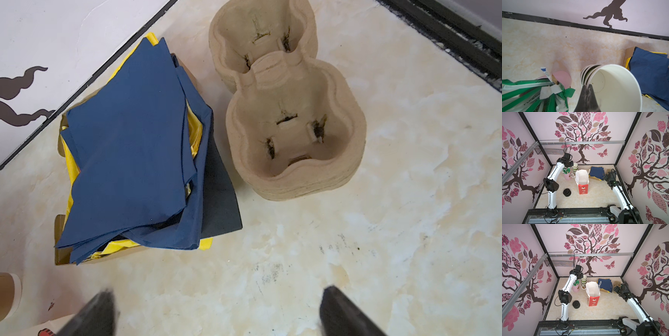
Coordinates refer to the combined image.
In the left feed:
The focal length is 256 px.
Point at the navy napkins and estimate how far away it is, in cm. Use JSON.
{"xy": [130, 145], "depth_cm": 32.6}
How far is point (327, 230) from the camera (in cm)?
25.6
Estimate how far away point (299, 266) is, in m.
0.257
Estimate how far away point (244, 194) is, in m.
0.300
